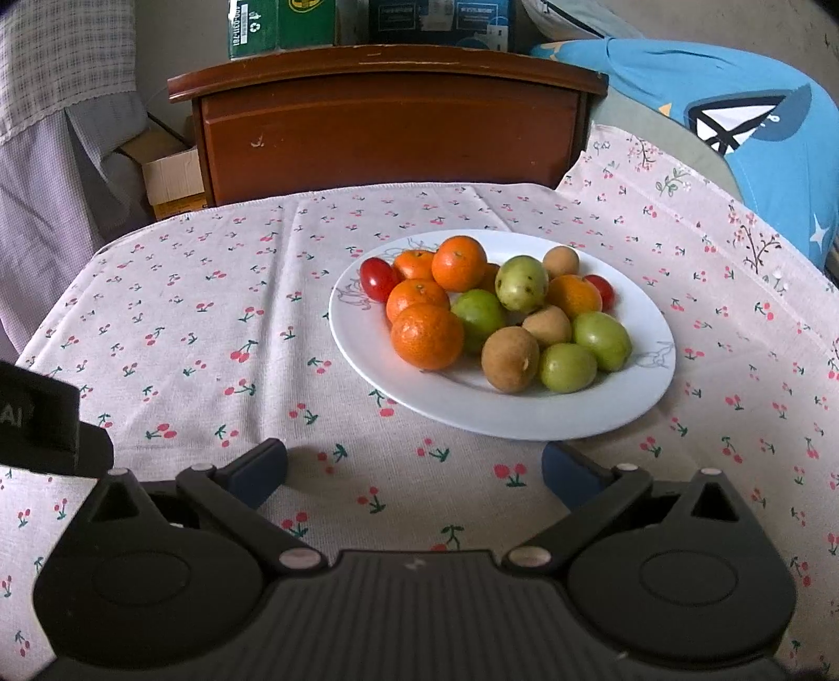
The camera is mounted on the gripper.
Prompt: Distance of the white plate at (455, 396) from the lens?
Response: 6.4 in

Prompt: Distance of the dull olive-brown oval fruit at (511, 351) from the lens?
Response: 6.3 in

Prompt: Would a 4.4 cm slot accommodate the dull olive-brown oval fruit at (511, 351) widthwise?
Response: Yes

